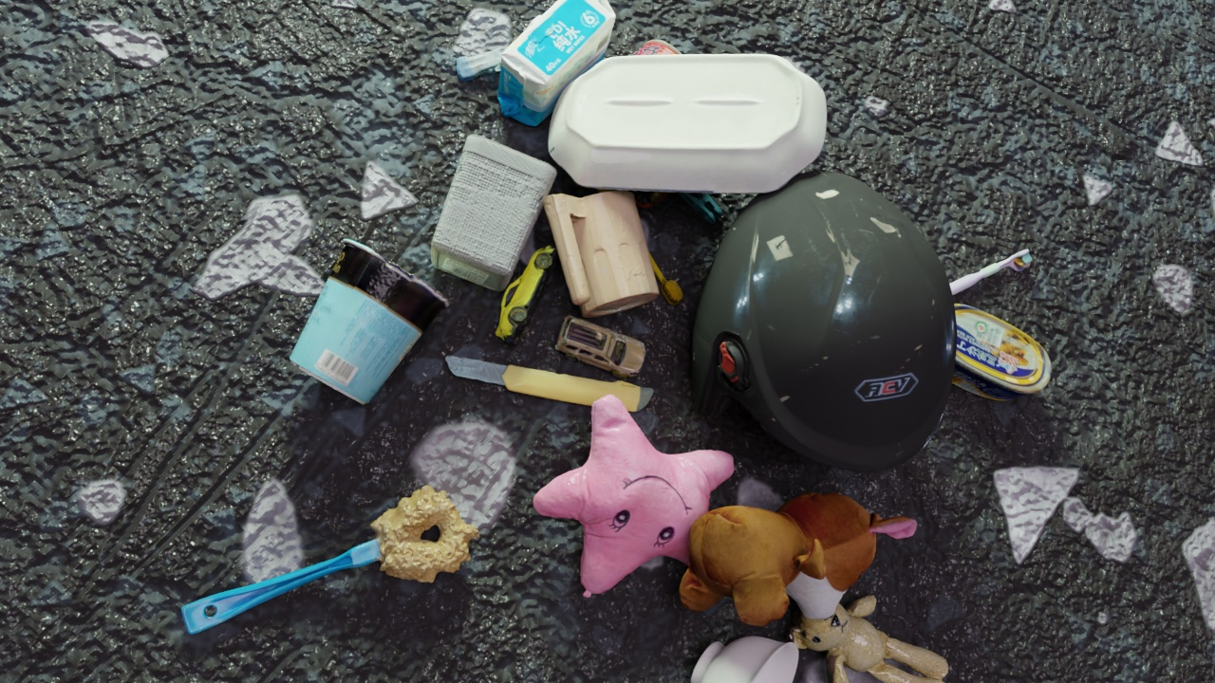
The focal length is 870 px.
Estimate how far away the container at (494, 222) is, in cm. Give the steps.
Edges: (514, 149), (462, 279)
Actual span ≈ 13.4 cm
Span in pixels = √((514 − 462)² + (279 − 149)²) = 140 px
Distance = focal length × actual span ÷ span in pixels = 870 × 13.4 ÷ 140 = 83.3 cm
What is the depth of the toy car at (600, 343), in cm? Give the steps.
Edges: (559, 333), (643, 364)
Actual span ≈ 8.8 cm
Span in pixels = √((643 − 559)² + (364 − 333)²) = 90 px
Distance = focal length × actual span ÷ span in pixels = 870 × 8.8 ÷ 90 = 85.1 cm
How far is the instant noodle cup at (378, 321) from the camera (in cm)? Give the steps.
Edges: (398, 265), (323, 384)
Actual span ≈ 12.6 cm
Span in pixels = √((398 − 323)² + (384 − 265)²) = 141 px
Distance = focal length × actual span ÷ span in pixels = 870 × 12.6 ÷ 141 = 77.7 cm
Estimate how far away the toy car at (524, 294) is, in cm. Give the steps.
Edges: (547, 245), (504, 341)
Actual span ≈ 10.2 cm
Span in pixels = √((547 − 504)² + (341 − 245)²) = 105 px
Distance = focal length × actual span ÷ span in pixels = 870 × 10.2 ÷ 105 = 84.5 cm
